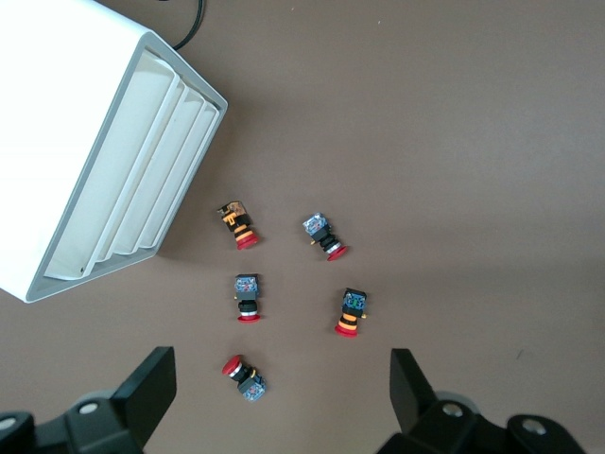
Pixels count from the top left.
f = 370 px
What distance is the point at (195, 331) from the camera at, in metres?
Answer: 0.640 metres
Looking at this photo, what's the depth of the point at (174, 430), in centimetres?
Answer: 66.0 centimetres
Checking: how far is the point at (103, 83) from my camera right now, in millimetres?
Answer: 323 millimetres
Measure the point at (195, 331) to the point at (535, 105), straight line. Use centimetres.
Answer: 68.0 centimetres
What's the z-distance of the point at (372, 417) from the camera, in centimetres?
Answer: 64.4 centimetres
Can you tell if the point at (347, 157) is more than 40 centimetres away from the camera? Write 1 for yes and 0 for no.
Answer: 1
